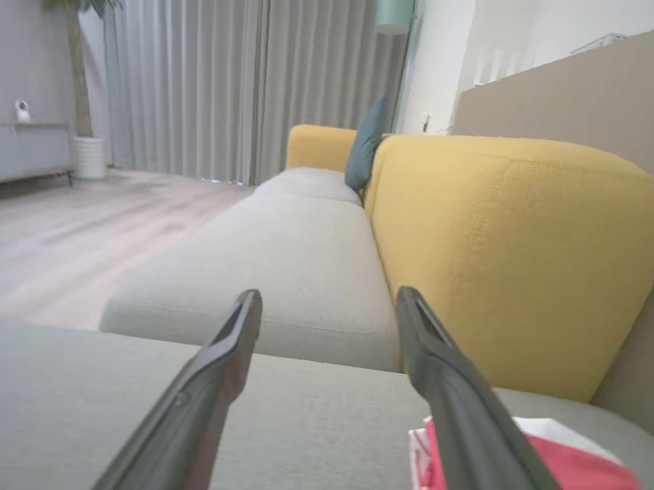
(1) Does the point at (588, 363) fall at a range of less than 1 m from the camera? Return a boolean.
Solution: True
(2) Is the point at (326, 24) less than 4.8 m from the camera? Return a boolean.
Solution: True
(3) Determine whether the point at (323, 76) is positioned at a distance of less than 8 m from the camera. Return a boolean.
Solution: True
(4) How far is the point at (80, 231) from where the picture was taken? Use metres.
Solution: 1.81
